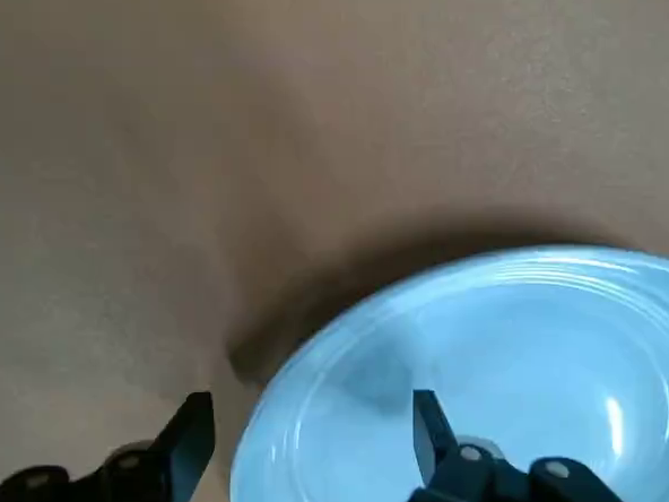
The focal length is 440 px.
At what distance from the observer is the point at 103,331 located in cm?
15.2

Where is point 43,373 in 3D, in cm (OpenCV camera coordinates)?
(-10.5, 4.5, 15.9)

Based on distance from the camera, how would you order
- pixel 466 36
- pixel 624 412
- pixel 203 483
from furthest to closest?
pixel 203 483, pixel 624 412, pixel 466 36

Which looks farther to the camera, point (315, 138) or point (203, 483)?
point (203, 483)

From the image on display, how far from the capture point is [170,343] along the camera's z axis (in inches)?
6.04

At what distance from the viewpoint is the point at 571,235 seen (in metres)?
0.138

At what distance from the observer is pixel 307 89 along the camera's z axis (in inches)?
4.79

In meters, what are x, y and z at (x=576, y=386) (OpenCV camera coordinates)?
(0.086, 0.048, 0.152)

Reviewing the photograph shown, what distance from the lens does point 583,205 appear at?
13.3 centimetres

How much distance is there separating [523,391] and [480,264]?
5.7cm

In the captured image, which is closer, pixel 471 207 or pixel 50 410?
pixel 471 207

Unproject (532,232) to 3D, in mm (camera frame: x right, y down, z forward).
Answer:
(63, -6, 138)

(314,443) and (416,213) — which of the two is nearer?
(416,213)

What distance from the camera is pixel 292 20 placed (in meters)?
0.115

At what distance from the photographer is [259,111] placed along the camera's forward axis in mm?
124

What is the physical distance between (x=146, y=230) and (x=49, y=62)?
0.171 feet

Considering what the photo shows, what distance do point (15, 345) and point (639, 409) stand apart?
0.224 m

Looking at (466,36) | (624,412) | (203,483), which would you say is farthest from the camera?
(203,483)

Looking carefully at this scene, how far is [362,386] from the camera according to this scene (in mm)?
152

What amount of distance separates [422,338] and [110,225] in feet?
0.349

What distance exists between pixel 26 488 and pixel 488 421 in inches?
5.44

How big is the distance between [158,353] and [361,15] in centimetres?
12.7

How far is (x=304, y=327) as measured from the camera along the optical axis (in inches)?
5.95
